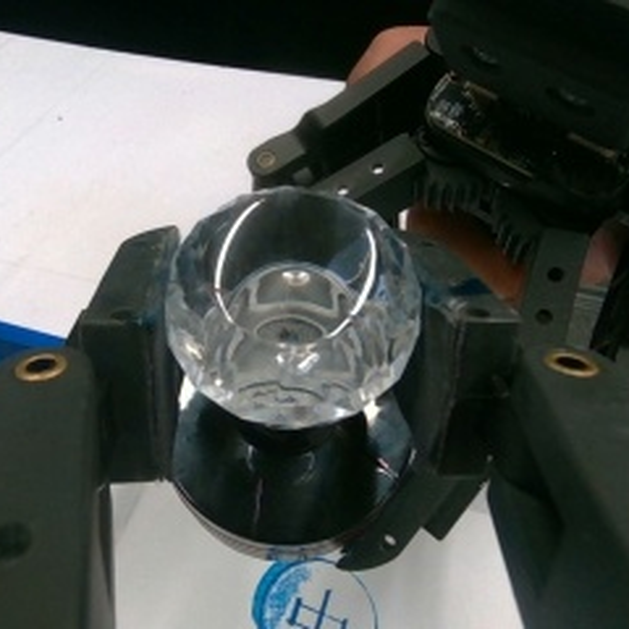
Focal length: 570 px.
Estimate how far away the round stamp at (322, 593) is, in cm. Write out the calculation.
Physical span ~ 3.9 cm
Edges: (255, 593), (368, 593)
Apparent span = 368 - 255 = 113 px
Distance = focal length * physical span / apparent span = 570 * 3.9 / 113 = 19.7 cm
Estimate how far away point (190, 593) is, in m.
0.194
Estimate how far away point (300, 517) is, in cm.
10.3
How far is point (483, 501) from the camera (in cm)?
22.1
